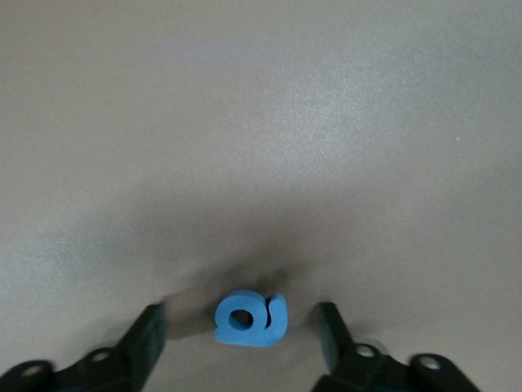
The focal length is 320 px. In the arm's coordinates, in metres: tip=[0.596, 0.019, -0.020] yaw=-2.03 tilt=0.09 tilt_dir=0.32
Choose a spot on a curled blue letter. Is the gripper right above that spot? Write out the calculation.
Curled blue letter: pixel (267, 330)
Spot straight below the gripper: (242, 312)
Gap right in the image: about 0.014 m
Gap up in the image: about 0.001 m
Image right, in the arm's axes = (cos(yaw), sin(yaw)) = (cos(-2.03), sin(-2.03)) = (-0.443, -0.896)
Image up, in the arm's axes = (-sin(yaw), cos(yaw)) = (0.896, -0.443)
Move = gap right * image right + gap up * image up = 0.014 * (-0.443, -0.896) + 0.001 * (0.896, -0.443) = (-0.005, -0.013) m
Target = tip + move = (0.596, 0.019) + (-0.005, -0.013) = (0.591, 0.006) m
Length of the move = sqrt((-0.005)^2 + (-0.013)^2) = 0.014 m
Lined up (within 0.02 m)? 0.014 < 0.02, so yes
